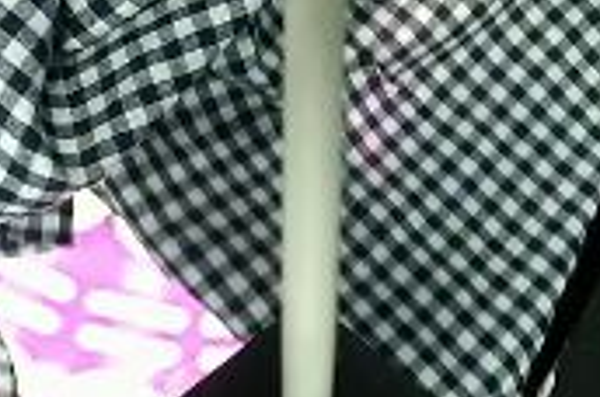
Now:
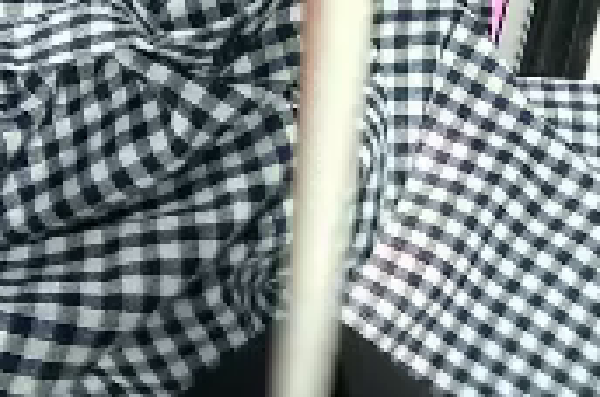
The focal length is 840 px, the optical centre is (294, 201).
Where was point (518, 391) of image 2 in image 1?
[527, 82]
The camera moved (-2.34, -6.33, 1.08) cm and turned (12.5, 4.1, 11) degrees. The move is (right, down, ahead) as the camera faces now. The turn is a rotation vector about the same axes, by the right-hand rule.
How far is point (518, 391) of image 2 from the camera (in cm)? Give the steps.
In image 1: (527, 82)
Lens distortion: small
Without the rotation = (527, 82) rotated by (-12.5, -4.1, -11) degrees = (452, 230)
Disparity in y = 230 - 391 = -161 px
Pixels from centre = 230 - 201 = 29 px
Depth = (focal length × move down - pixels from centre × move ahead) / disparity = (840 × (-6.33) - 29 × 1.08) / (-161) = (-5317.2 - 31.32) / (-161) = -5348.52 / (-161) = 33.2 cm
